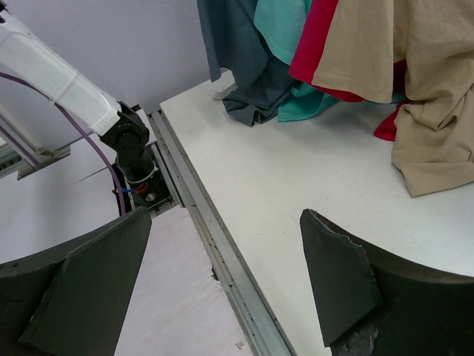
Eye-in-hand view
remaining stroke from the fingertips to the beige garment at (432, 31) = 32.3 cm
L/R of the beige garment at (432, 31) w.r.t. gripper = right
